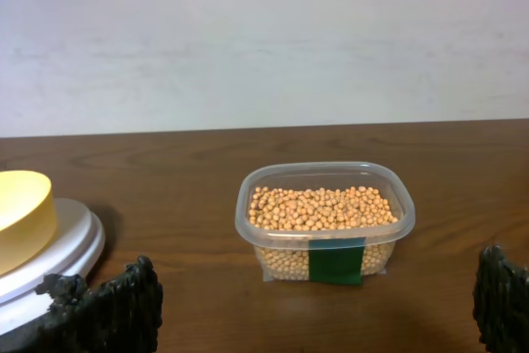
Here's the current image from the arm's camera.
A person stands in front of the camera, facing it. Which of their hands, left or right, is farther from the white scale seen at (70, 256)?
left
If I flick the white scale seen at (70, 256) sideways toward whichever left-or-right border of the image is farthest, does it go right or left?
right
